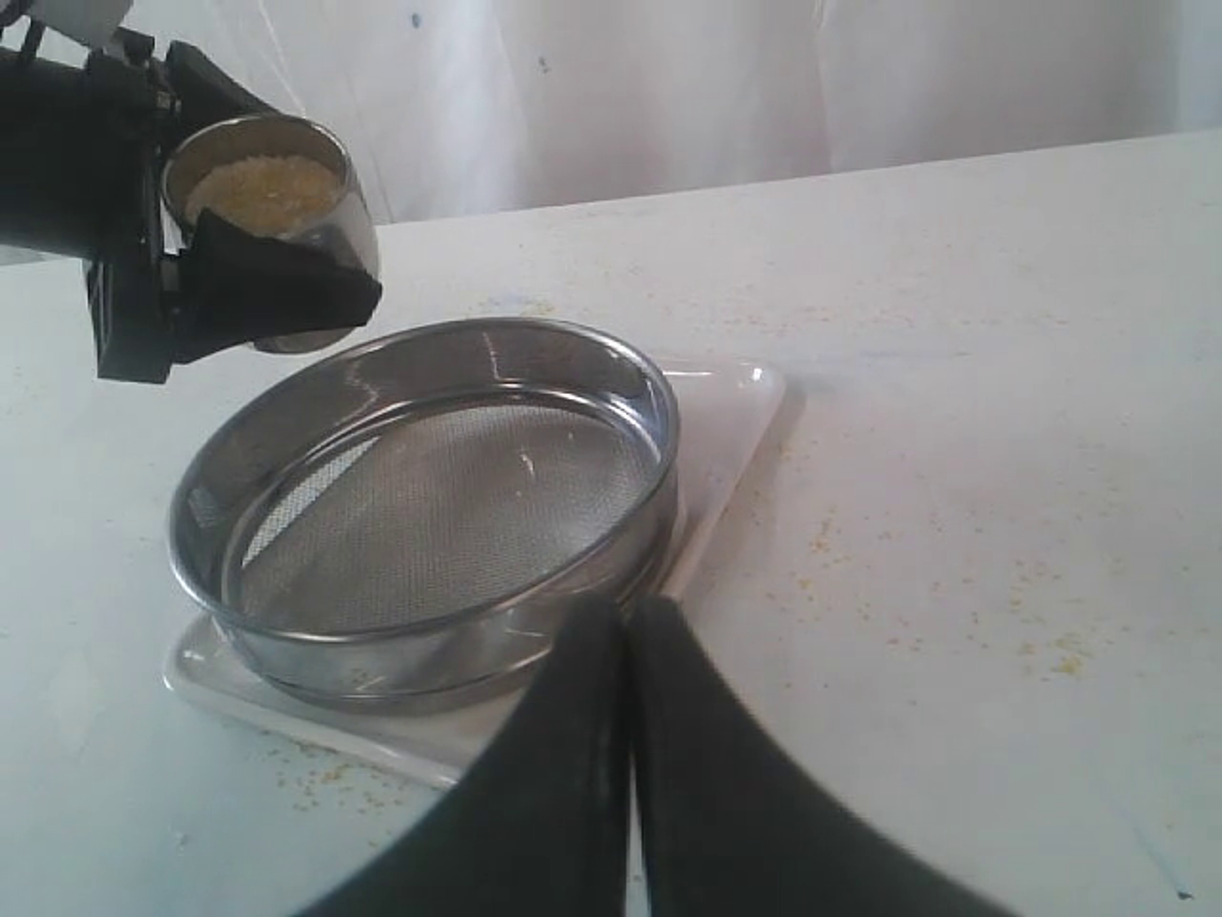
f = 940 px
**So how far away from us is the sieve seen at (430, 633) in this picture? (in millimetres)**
300 mm

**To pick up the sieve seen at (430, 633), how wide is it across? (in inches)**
7.8 in

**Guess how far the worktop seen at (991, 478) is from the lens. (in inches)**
15.2 in

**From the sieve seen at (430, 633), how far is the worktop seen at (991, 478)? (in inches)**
9.2 in

